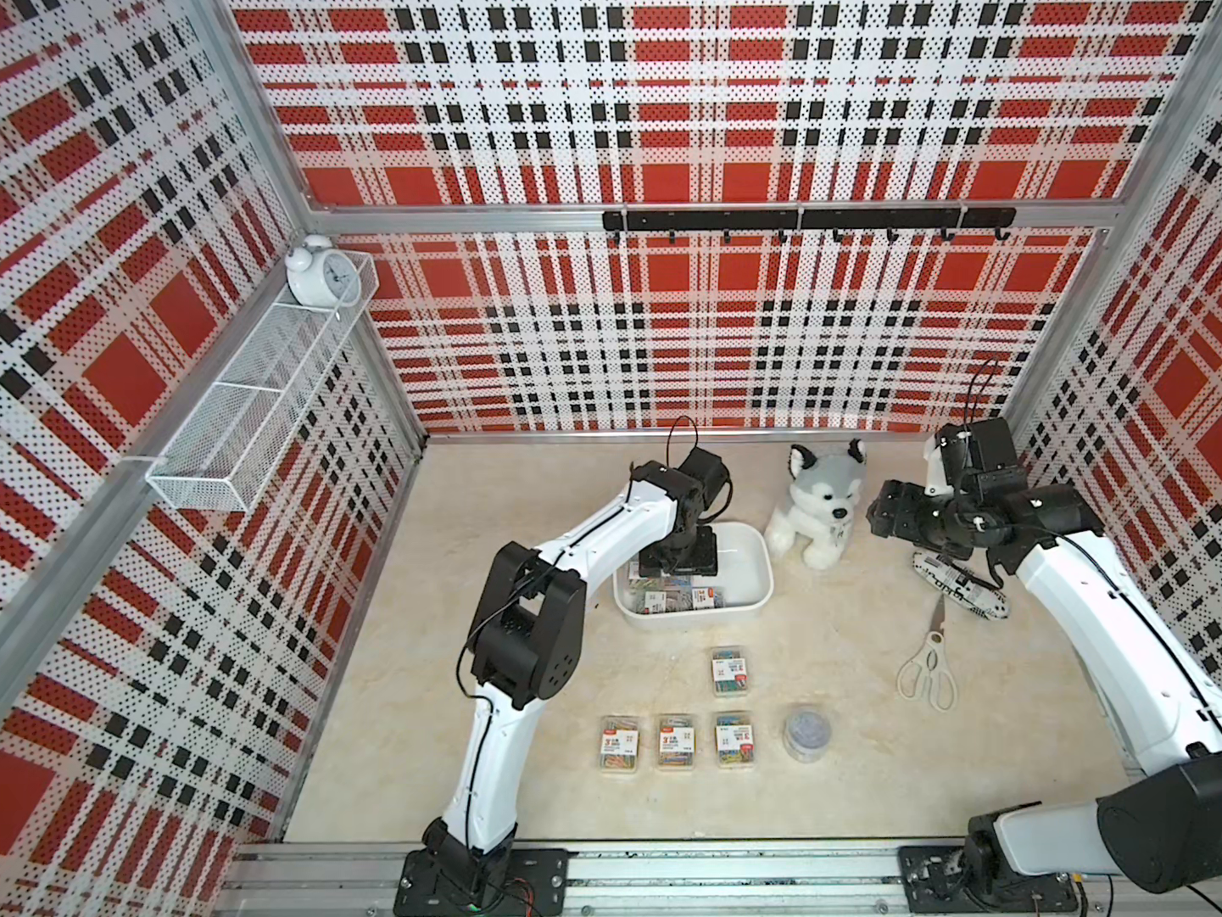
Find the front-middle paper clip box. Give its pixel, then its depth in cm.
(622, 734), 84.3 cm
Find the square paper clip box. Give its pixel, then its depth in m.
(734, 735), 0.844 m
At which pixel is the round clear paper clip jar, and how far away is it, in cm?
(806, 734), 84.2 cm
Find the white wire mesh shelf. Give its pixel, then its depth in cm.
(222, 455), 69.6 cm
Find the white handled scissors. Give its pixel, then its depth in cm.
(932, 668), 92.3 cm
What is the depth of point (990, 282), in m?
1.03
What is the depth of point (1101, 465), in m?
1.00
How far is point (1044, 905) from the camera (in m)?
0.73
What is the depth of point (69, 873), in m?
0.57
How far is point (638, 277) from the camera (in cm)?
102.2
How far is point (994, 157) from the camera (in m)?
0.87
